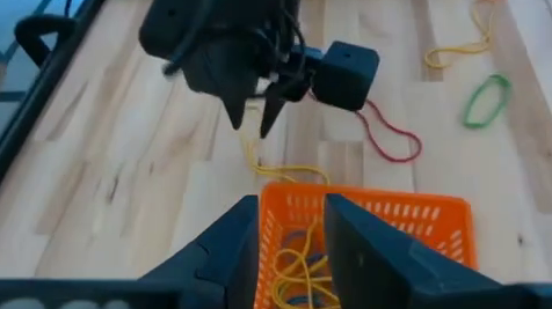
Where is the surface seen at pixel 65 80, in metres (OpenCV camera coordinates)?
(-0.292, -0.103, 0.503)

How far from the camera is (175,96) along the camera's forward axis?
18.00 inches

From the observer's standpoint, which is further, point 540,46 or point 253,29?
point 540,46

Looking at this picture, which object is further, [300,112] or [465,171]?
[300,112]

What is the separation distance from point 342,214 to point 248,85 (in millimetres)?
168

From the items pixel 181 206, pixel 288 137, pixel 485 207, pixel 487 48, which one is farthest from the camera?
pixel 487 48

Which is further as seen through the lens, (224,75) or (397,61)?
(397,61)

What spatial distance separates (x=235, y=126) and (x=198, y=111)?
9.8cm

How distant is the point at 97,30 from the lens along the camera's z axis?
55.8 centimetres

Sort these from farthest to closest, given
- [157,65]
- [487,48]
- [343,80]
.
1. [157,65]
2. [487,48]
3. [343,80]

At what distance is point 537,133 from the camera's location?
0.36 meters

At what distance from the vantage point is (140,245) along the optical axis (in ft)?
1.15

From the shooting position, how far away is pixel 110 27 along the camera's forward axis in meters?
0.56

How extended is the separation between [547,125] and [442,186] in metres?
0.12

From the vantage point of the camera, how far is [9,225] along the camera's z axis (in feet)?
1.26

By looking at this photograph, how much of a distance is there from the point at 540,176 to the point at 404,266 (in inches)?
13.62

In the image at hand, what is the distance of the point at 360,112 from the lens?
0.40m

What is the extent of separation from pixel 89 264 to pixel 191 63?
0.23 metres

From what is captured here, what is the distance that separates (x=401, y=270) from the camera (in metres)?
0.07

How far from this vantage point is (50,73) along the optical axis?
1.628 feet

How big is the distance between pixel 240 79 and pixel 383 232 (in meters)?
0.18

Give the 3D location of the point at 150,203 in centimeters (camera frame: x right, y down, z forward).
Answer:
(-12.8, 4.9, 37.6)

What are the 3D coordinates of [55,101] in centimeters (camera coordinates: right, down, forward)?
(-29.3, -7.1, 48.1)
